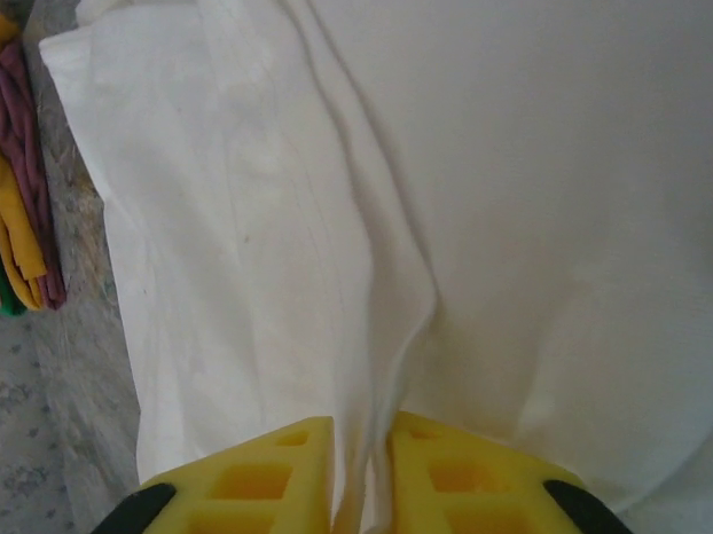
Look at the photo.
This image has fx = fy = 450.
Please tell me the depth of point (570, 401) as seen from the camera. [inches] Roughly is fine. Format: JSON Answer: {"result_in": 4}
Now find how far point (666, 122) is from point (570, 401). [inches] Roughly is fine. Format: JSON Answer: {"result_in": 2}
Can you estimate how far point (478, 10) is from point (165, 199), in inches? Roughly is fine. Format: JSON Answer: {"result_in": 6}
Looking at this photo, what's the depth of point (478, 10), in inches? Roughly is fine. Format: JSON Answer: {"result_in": 4}
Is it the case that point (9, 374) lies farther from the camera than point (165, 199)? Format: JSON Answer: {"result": true}
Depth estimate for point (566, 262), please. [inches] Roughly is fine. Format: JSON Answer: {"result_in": 3}
